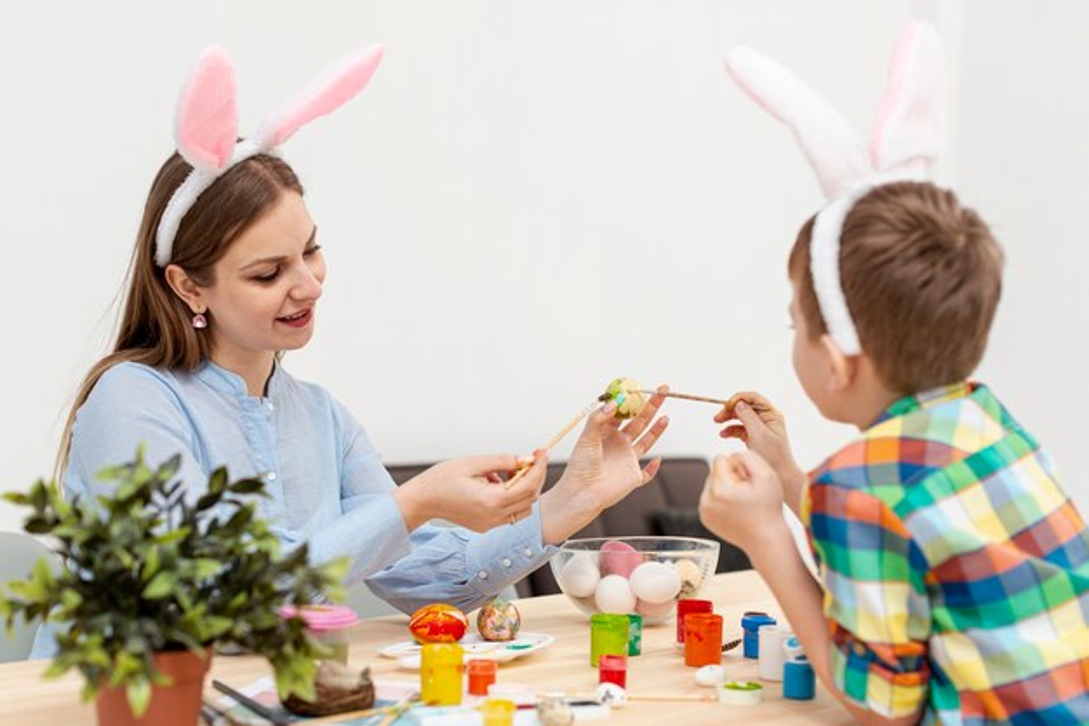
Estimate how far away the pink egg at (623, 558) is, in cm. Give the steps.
Opposite edges: (599, 558), (642, 558)
Actual size ≈ 5.8 cm
Size in the image = 642 − 599 = 43 px
Focal length ≈ 1350 px
Depth = focal length × actual size ÷ size in the image = 1350 × 5.8 ÷ 43 = 182.1 cm
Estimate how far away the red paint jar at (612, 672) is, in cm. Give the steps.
Opposite edges: (621, 655), (621, 688)
Actual size ≈ 3.6 cm
Size in the image = 688 − 655 = 33 px
Depth = focal length × actual size ÷ size in the image = 1350 × 3.6 ÷ 33 = 147.3 cm
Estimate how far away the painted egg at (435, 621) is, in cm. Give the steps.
Opposite edges: (408, 623), (468, 623)
Actual size ≈ 7.4 cm
Size in the image = 468 − 408 = 60 px
Depth = focal length × actual size ÷ size in the image = 1350 × 7.4 ÷ 60 = 166.5 cm
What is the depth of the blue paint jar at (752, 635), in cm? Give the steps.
Opposite edges: (755, 611), (755, 659)
Actual size ≈ 5.9 cm
Size in the image = 659 − 611 = 48 px
Depth = focal length × actual size ÷ size in the image = 1350 × 5.9 ÷ 48 = 165.9 cm
